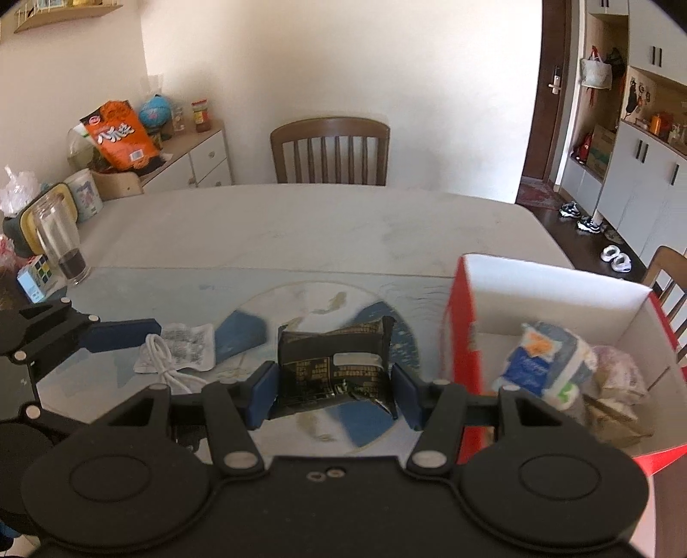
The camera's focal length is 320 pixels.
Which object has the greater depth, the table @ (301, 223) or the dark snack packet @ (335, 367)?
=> The table.
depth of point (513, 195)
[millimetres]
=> Approximately 1227 mm.
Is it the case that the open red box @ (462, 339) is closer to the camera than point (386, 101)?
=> Yes.
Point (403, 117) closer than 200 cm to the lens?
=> Yes.
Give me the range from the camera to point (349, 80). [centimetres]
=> Approximately 101.0 cm.
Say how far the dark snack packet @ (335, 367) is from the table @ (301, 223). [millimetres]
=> Approximately 445 mm.
